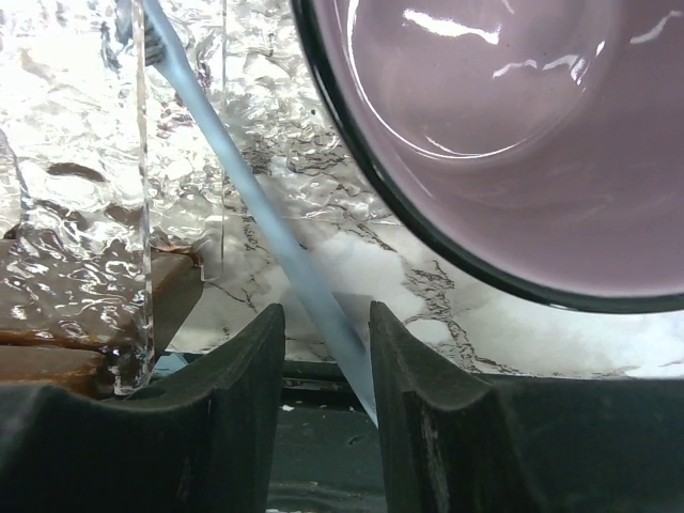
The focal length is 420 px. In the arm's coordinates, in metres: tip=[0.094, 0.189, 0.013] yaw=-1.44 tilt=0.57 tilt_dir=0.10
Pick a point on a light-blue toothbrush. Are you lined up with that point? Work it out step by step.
Light-blue toothbrush: pixel (165, 52)
Going straight down, the gripper lands at: (328, 314)
Gap right in the image: about -0.042 m
Gap up in the image: about 0.084 m
Image right, in the arm's axes = (cos(yaw), sin(yaw)) = (cos(-1.44), sin(-1.44)) = (0.130, -0.991)
Image up, in the arm's axes = (-sin(yaw), cos(yaw)) = (0.991, 0.130)
Move = gap right * image right + gap up * image up = -0.042 * (0.130, -0.991) + 0.084 * (0.991, 0.130) = (0.078, 0.053) m
Goal = tip + move = (0.094, 0.189) + (0.078, 0.053) = (0.172, 0.242) m
Distance to move = sqrt(0.078^2 + 0.053^2) = 0.094 m
Lined up (within 0.02 m)? 0.094 >= 0.02, so no
